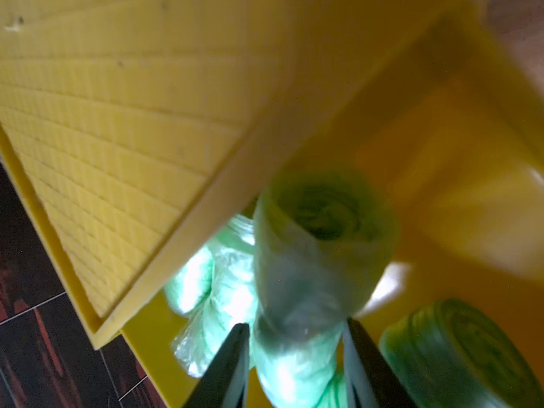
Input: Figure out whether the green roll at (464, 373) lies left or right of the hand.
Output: Right.
